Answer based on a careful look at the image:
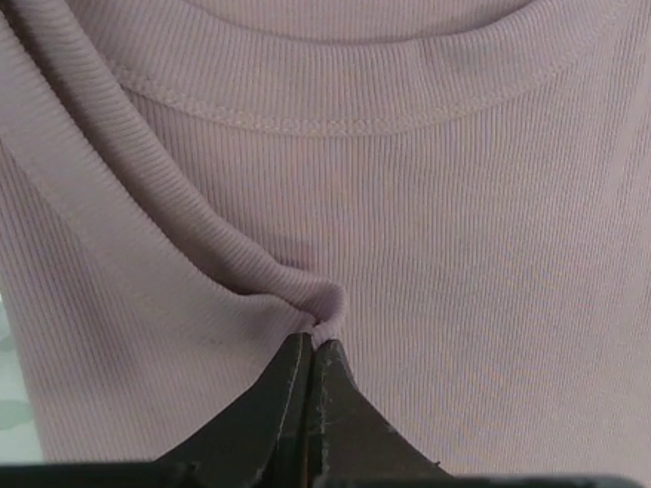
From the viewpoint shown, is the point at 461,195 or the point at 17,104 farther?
the point at 461,195

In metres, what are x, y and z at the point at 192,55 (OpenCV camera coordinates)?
(-0.033, -0.047, 0.145)

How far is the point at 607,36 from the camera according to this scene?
17.5 centimetres

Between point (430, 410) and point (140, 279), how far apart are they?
0.111 m

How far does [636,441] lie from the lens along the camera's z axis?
0.240 meters

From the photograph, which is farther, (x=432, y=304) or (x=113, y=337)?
(x=432, y=304)

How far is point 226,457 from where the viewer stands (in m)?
0.075

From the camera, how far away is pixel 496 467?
0.729 feet

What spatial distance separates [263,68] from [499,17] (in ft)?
0.231

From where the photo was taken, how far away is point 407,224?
178mm

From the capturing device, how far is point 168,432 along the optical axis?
0.174 m

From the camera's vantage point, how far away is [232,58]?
0.149 m

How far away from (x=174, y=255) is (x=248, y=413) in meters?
0.068

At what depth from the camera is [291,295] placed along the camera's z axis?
17.0 cm

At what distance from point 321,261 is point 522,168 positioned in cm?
7.1

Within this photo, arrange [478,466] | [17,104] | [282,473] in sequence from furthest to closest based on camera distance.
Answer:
1. [478,466]
2. [17,104]
3. [282,473]

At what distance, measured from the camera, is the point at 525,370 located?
0.210 meters

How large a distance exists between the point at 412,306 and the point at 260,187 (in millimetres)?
64

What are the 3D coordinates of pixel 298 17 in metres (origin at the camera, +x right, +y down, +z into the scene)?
(-0.007, -0.059, 0.151)

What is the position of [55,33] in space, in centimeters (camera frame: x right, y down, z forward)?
(-6.0, -4.7, 13.1)

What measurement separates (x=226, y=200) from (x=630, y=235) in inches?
5.66

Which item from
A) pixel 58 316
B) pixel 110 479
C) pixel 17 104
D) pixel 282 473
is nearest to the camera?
pixel 110 479

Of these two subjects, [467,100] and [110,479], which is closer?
[110,479]
